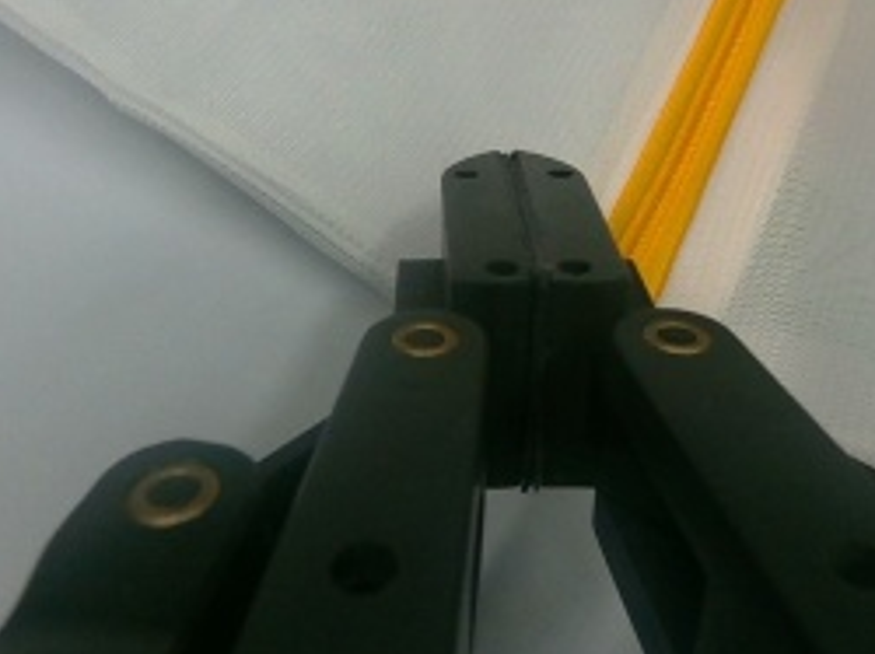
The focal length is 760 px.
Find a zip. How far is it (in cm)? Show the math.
Location: (736, 54)
Opposite edges: (697, 35), (758, 61)
Apparent size = √((758 − 697)² + (61 − 35)²) = 66 px
Physical size ≈ 1.1 cm
Distance = focal length × physical size ÷ apparent size = 760 × 1.1 ÷ 66 = 12.7 cm
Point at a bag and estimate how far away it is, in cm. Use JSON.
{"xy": [418, 19], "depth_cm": 12.5}
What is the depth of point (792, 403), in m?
0.062
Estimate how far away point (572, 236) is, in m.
0.084
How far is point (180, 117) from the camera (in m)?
0.117
